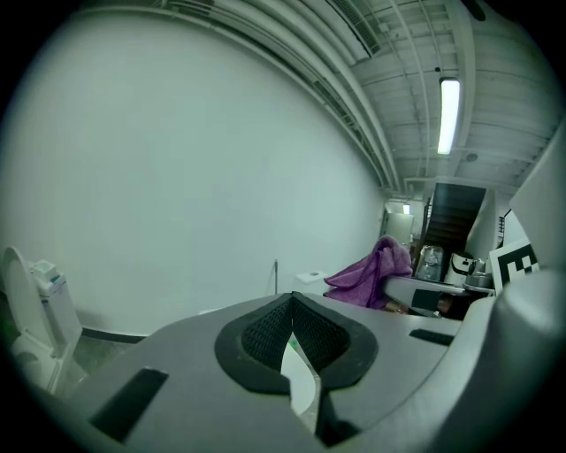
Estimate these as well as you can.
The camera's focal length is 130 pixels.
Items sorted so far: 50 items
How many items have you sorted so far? 50 items
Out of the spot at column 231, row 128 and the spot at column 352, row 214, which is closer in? spot at column 231, row 128
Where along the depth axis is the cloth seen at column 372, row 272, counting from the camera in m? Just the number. 0.155
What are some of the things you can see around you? Purple cloth, ceiling light, staircase, pipes, white wall
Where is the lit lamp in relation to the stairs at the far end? The lit lamp is on the ceiling, above and in front of the stairs.
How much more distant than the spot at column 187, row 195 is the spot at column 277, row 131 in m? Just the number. 0.302
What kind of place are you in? You are in an indoor room with a plain pale wall and exposed pipes along the ceiling.
